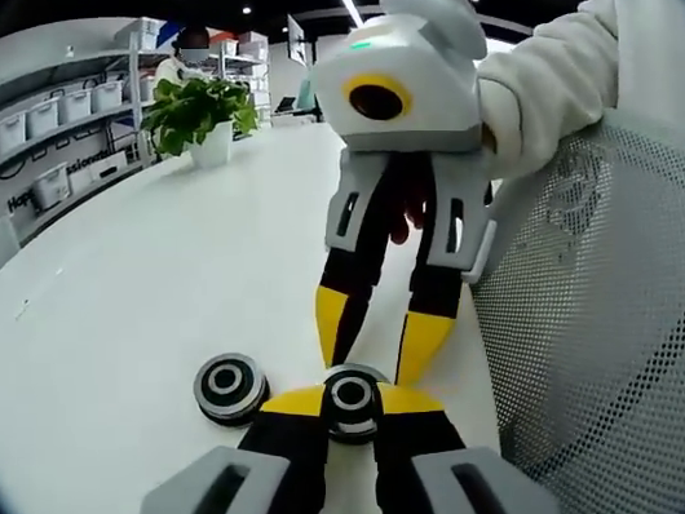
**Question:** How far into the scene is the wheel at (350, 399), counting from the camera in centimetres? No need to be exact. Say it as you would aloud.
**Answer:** Twelve centimetres

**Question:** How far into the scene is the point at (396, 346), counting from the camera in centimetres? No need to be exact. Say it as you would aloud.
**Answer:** Seventeen centimetres

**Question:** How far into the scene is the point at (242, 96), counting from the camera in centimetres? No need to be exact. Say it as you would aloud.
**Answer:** Sixty-seven centimetres

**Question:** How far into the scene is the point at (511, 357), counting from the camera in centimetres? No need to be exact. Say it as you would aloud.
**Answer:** Sixteen centimetres

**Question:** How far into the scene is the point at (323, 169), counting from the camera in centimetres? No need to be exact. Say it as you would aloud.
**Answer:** Fifty-five centimetres

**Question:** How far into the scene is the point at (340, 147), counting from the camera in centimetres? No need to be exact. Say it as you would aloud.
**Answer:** Seventy-seven centimetres

